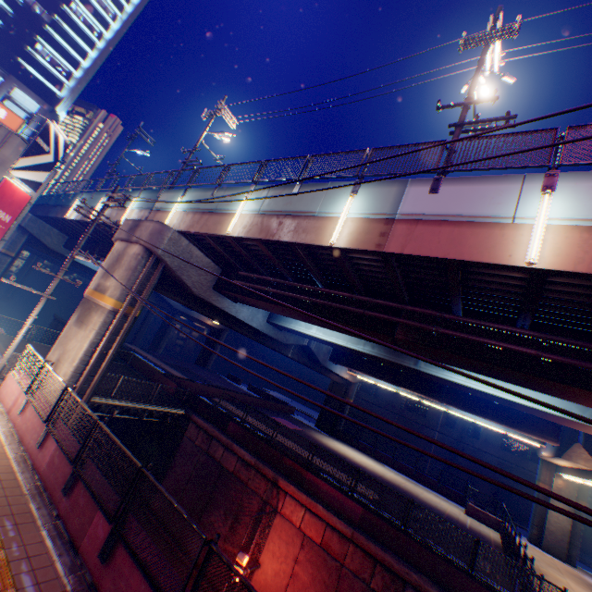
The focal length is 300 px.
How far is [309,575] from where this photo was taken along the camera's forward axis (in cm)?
1314

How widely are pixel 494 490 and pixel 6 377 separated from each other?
50147 mm

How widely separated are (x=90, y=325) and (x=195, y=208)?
23.8ft

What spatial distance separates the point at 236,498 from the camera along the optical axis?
53.2 ft

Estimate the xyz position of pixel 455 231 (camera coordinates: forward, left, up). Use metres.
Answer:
(7.59, -4.09, 1.65)

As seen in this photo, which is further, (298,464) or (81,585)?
(298,464)

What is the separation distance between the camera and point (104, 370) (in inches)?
525

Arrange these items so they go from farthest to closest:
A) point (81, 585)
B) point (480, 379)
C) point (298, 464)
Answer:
point (298, 464), point (81, 585), point (480, 379)

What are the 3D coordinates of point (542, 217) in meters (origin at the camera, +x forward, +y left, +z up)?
(6.60, -5.50, 1.74)

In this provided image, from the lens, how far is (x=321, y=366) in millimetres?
31844

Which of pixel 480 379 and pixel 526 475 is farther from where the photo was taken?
pixel 526 475

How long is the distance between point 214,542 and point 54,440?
22.0ft

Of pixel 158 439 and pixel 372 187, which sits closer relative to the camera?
pixel 372 187

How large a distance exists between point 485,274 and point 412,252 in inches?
81.2

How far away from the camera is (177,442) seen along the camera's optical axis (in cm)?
1981

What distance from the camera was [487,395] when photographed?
1385 centimetres

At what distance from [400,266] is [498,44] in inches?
384

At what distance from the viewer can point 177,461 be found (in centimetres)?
1920

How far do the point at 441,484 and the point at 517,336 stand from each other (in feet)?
92.9

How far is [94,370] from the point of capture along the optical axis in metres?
13.4

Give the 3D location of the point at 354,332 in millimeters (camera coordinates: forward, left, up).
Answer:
(3357, -666, -414)

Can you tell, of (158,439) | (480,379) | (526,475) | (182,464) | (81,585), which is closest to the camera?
(480,379)

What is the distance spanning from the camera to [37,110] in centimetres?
3866
